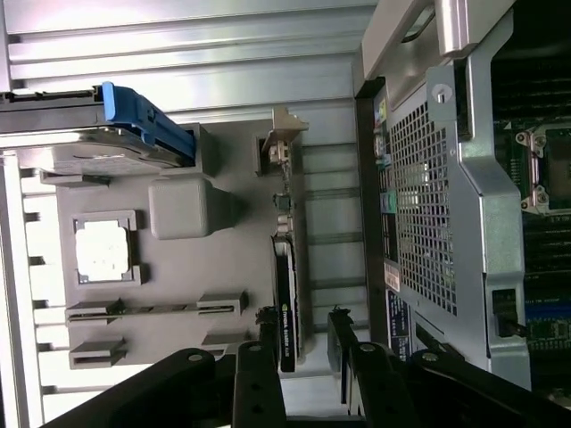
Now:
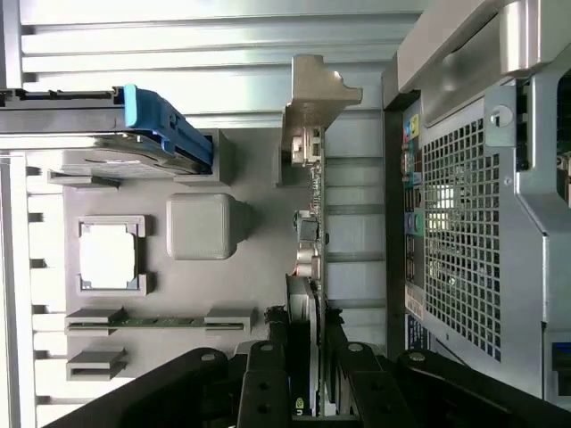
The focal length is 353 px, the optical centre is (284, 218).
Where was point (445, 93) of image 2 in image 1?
[407, 78]
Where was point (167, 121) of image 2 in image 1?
[144, 115]
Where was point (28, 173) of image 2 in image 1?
[22, 175]
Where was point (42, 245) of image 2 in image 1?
[39, 243]
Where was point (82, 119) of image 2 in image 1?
[67, 116]
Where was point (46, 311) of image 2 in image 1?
[47, 306]
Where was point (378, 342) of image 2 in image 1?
[362, 319]
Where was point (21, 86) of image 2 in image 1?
[10, 90]
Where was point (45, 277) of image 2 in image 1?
[44, 273]
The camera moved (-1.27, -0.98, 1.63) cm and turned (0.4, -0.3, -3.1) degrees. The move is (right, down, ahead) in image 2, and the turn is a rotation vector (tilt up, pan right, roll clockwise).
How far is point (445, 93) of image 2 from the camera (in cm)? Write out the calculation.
In image 1: (407, 78)
Lens distortion: small
Corrected for the turn = (407, 78) rotated by (-0.4, 0.3, 3.1) degrees = (416, 87)
Parallax in x = 416 − 445 = -29 px
Pixels from centre = 416 − 284 = 132 px
Depth = (focal length × move right − pixels from centre × move ahead) / parallax = (353 × (-1.27) − 132 × 1.63) / (-29) = (-448.31 − 215.16) / (-29) = -663.47 / (-29) = 22.9 cm
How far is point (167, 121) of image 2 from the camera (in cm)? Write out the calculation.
In image 1: (144, 115)
Lens distortion: small
Corrected for the turn = (144, 115) rotated by (-0.4, 0.3, 3.1) degrees = (152, 111)
Parallax in x = 152 − 167 = -15 px
Pixels from centre = 152 − 284 = -132 px
Depth = (focal length × move right − pixels from centre × move ahead) / parallax = (353 × (-1.27) − (-132) × 1.63) / (-15) = (-448.31 − (-215.16)) / (-15) = -233.15 / (-15) = 15.5 cm
